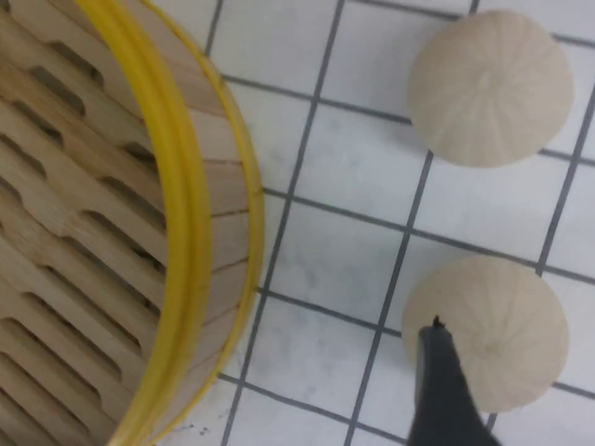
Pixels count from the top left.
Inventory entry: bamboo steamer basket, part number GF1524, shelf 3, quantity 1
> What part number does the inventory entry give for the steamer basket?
The part number given is GF1524.
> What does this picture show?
It shows two pale, bun-like rounds on a white tiled surface beside a round slatted basket with a yellow rim, with a dark gripper tip at the bottom.
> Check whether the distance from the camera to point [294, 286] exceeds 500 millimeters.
no
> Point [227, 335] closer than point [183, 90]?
no
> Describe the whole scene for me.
Two round, pale beige pieces that look like buns or dough sit on a white tiled surface with dark grid lines. On the left is part of a round, slatted basket that looks like a bamboo steamer, with a yellow rim. A blurry dark gripper finger reaches in from the bottom edge, in front of the lower beige piece.
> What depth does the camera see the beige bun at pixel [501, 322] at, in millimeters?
178 millimeters from the camera.
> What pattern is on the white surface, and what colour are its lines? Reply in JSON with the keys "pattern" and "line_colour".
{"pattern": "grid", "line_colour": "dark grey"}
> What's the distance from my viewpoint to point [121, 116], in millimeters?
The camera is 206 millimeters from point [121, 116].
